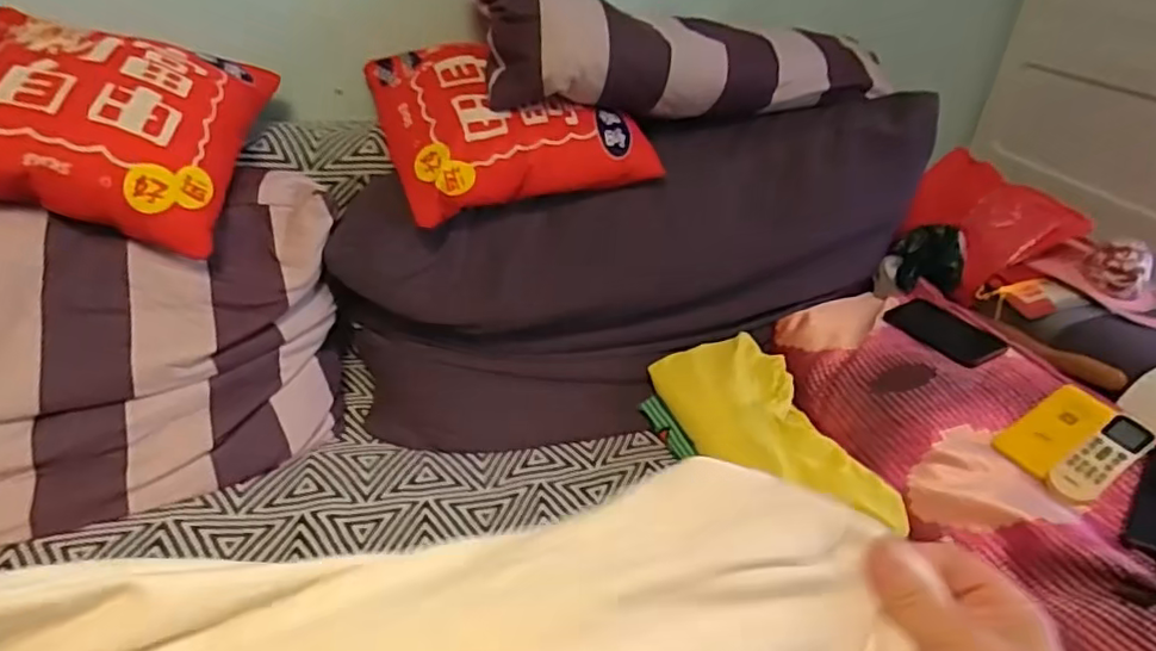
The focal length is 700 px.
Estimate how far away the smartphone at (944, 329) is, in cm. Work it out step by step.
Edges: (895, 306), (996, 357)
True size across the view ≈ 17.0 cm
Size in pixels = √((996 − 895)² + (357 − 306)²) = 113 px
Depth = focal length × true size / size in pixels = 700 × 17.0 / 113 = 105.3 cm
